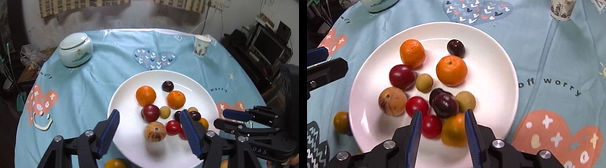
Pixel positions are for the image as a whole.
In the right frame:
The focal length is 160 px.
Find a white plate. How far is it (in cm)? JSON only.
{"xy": [493, 65], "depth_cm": 23.2}
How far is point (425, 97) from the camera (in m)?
0.237
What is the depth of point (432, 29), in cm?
28.5
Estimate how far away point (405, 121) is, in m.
0.220
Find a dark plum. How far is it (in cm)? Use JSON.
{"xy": [444, 104], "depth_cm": 18.1}
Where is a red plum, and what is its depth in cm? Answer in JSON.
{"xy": [402, 76], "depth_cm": 22.3}
